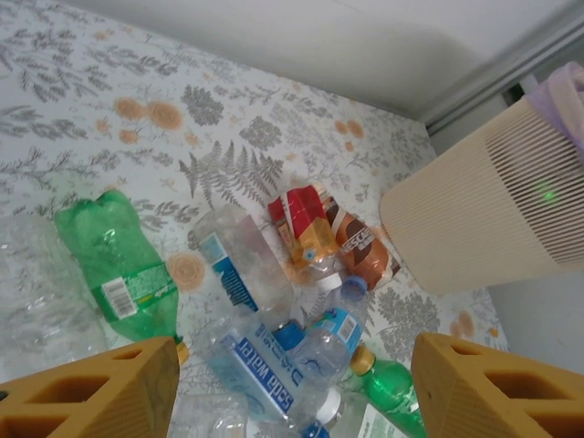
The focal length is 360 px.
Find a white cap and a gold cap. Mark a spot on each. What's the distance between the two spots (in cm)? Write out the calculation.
White cap: at (329, 283), depth ≈ 43.0 cm
Gold cap: at (363, 359), depth ≈ 40.9 cm
Gap in the image plane ≈ 9.2 cm
Depth gap = 43.0 - 40.9 = 2.1 cm
Straight-line distance = √(gap in the image plane² + depth gap²) = √(9.2² + 2.1²) = 9.4 cm
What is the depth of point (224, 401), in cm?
34.3
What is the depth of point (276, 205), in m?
0.441
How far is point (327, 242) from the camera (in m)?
0.426
